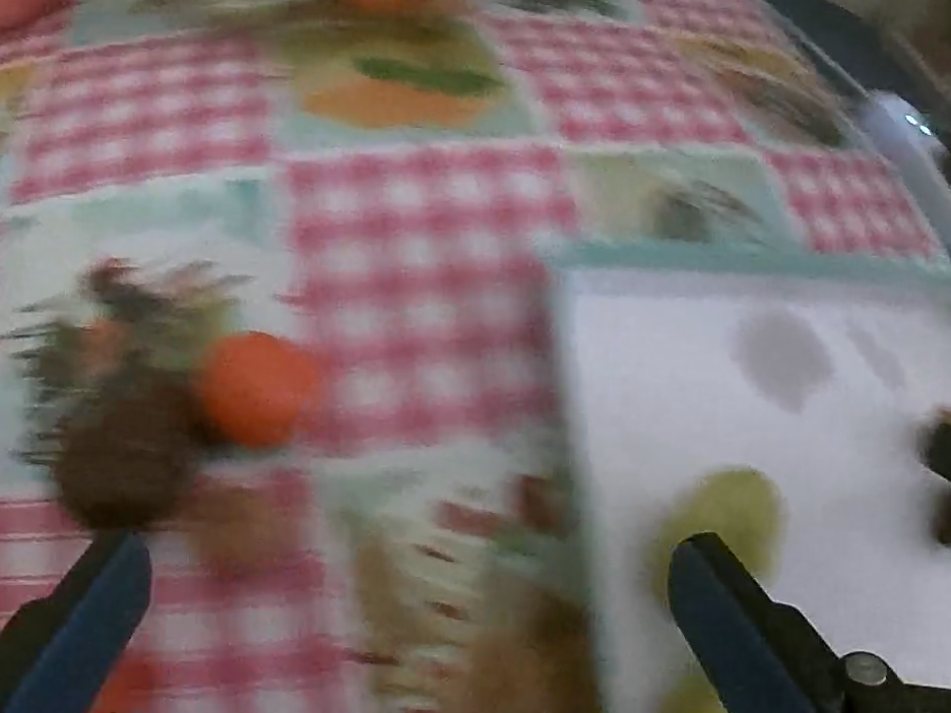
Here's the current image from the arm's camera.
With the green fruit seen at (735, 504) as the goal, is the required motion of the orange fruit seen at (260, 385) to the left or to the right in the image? Right
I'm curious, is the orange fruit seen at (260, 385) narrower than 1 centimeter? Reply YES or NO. NO
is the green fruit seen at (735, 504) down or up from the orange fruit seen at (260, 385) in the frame Down
